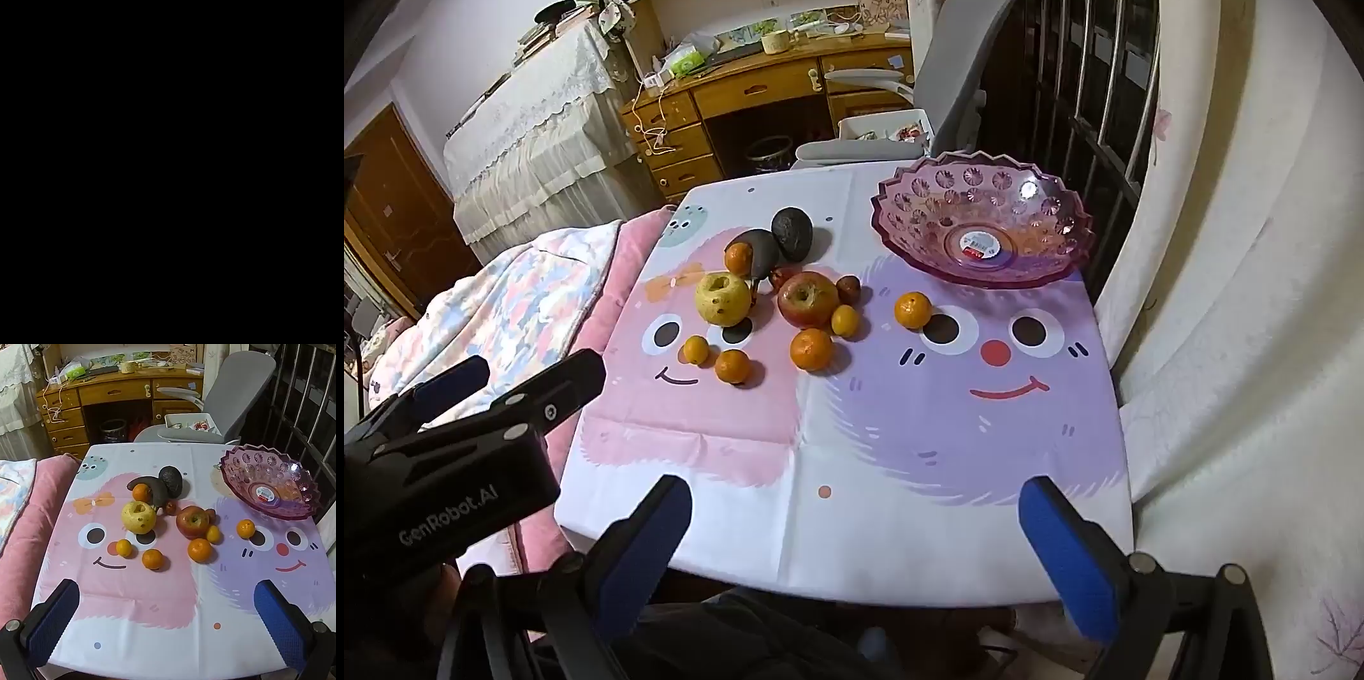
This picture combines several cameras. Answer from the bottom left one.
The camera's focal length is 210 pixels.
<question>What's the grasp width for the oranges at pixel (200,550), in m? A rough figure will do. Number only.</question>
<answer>0.05</answer>
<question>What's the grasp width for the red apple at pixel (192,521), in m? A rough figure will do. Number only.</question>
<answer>0.07</answer>
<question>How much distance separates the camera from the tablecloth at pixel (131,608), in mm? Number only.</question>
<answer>352</answer>
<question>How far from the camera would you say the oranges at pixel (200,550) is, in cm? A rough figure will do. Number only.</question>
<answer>38</answer>
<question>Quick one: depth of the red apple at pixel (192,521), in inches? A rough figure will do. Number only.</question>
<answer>16</answer>
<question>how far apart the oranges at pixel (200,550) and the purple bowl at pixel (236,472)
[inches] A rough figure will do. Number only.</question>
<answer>10</answer>
